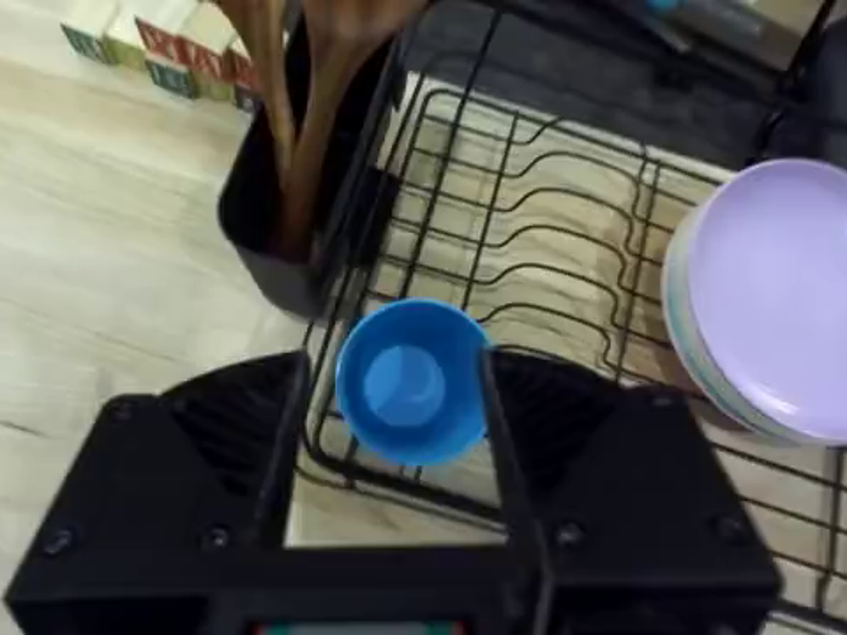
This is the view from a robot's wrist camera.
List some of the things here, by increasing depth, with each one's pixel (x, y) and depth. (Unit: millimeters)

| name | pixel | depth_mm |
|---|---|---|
| wooden spoon | [343, 34] | 266 |
| wooden spoon | [258, 23] | 285 |
| black utensil holder | [353, 198] | 346 |
| wooden letter block | [122, 39] | 422 |
| wooden letter block | [172, 76] | 433 |

